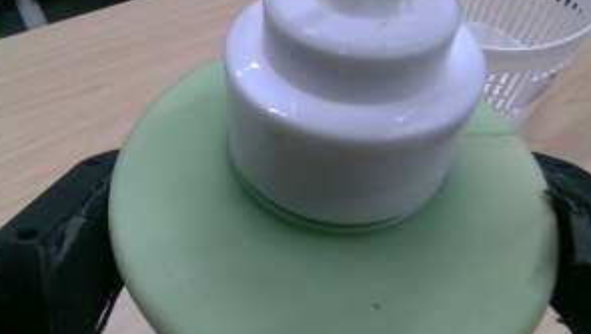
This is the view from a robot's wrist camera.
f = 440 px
closer: the spot at (173,261) or the spot at (589,55):
the spot at (173,261)
the spot at (59,35) distance from lens:
15.7 inches
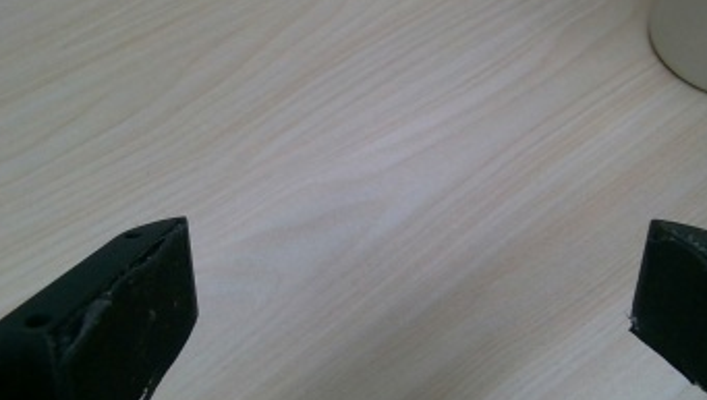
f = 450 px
closer: the spot at (399,361) or the spot at (112,79):
the spot at (399,361)
the spot at (338,282) distance from lens:
7.8 inches
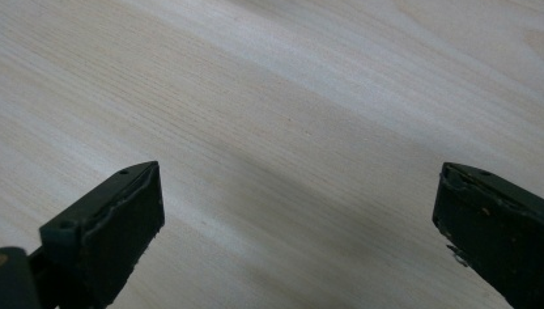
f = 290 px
the spot at (289,257) distance from lens:
5.0 inches
